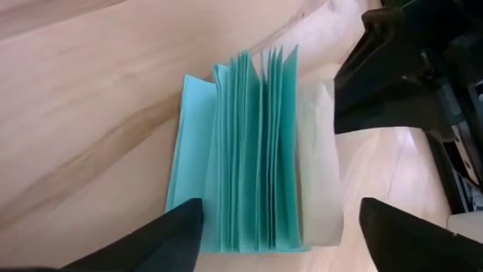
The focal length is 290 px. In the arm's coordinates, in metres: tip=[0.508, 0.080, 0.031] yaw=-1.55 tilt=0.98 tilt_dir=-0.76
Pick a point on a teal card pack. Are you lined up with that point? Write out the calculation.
Teal card pack: pixel (233, 161)
Where the gripper would land if lowered vertically: (276, 208)
Error right in the image: about -0.015 m
Error up in the image: about 0.018 m
Image right, in the arm's axes = (cos(yaw), sin(yaw)) = (cos(-1.55), sin(-1.55)) = (0.021, -1.000)
Image up, in the arm's axes = (-sin(yaw), cos(yaw)) = (1.000, 0.021)
Move = error right * image right + error up * image up = -0.015 * (0.021, -1.000) + 0.018 * (1.000, 0.021) = (0.018, 0.015) m
Goal = tip + move = (0.508, 0.080) + (0.018, 0.015) = (0.526, 0.095) m
Length of the move = sqrt(0.018^2 + 0.015^2) = 0.023 m
Lined up (within 0.02 m)? 0.023 >= 0.02, so no
